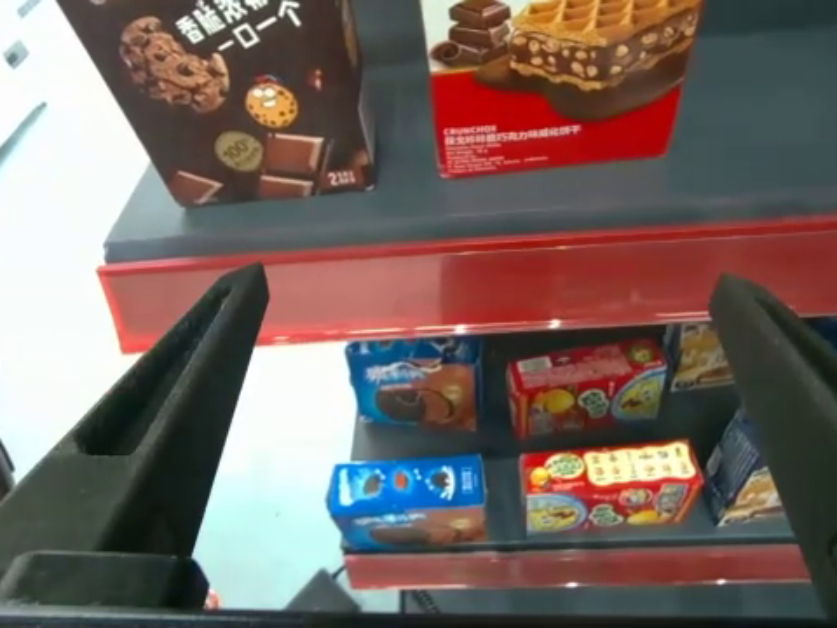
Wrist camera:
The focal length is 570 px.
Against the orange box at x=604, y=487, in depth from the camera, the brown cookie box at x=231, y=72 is closer.
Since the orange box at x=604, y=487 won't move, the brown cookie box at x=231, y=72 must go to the right in the image to meet it.
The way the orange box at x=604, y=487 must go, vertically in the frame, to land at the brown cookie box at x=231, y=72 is up.
